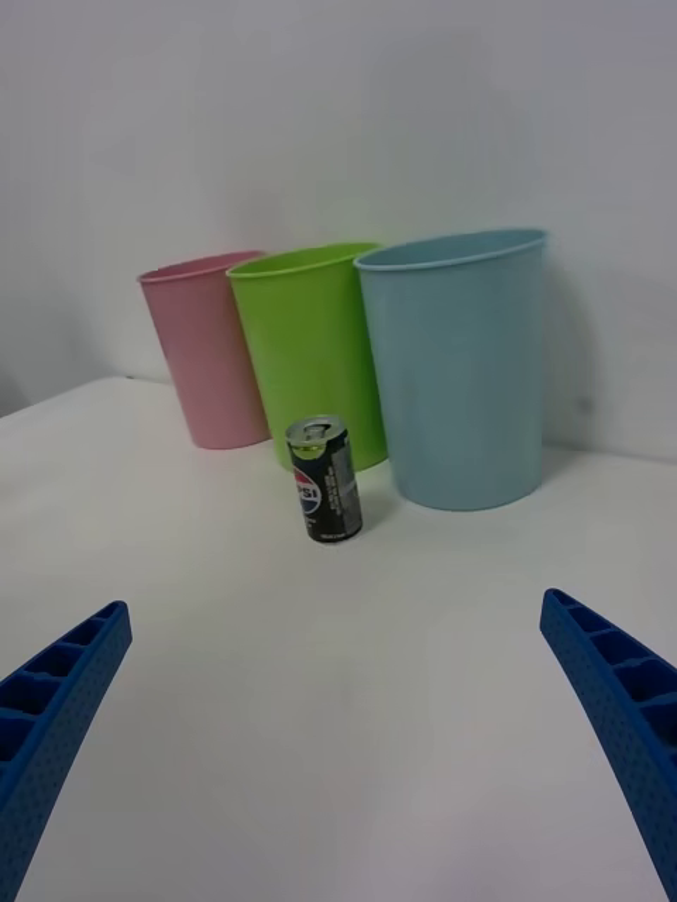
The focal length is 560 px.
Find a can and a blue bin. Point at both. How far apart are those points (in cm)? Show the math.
Can: pixel (320, 455), depth ~ 45.0 cm
Blue bin: pixel (457, 346), depth ~ 43.7 cm
Gap across the image ~ 13.8 cm
Depth gap = 45.0 - 43.7 = 1.3 cm
Total distance = sqrt(gap across the image**2 + depth gap**2) = sqrt(13.8**2 + 1.3**2) = 13.9 cm
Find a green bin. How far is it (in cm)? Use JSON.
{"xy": [303, 330], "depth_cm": 53.7}
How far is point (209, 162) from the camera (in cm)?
71.7
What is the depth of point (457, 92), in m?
0.496
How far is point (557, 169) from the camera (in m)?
0.474
